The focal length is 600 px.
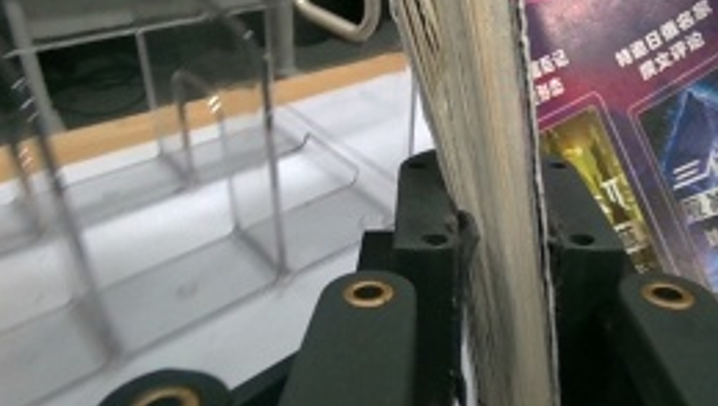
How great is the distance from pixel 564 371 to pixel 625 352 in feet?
0.045

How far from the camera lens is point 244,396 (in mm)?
71

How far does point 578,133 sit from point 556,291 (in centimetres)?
12.2

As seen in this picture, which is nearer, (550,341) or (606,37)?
(550,341)

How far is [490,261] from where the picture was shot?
0.088 meters

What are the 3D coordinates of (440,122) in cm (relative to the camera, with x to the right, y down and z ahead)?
(1.3, -1.2, 9.0)

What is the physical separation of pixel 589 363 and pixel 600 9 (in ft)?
0.466

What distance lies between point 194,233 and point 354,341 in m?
0.322

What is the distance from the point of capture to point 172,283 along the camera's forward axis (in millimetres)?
330

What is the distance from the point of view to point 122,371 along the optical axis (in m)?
0.270

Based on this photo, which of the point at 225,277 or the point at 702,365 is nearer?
the point at 702,365

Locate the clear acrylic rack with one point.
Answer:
(180, 167)

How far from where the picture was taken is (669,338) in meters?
0.065

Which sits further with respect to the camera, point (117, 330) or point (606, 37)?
point (117, 330)

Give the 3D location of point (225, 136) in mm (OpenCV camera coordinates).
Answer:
(-80, -41, 372)

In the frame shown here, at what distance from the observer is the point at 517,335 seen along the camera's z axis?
86mm

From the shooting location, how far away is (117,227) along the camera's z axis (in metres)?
0.355

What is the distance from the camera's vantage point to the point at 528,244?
0.084 meters
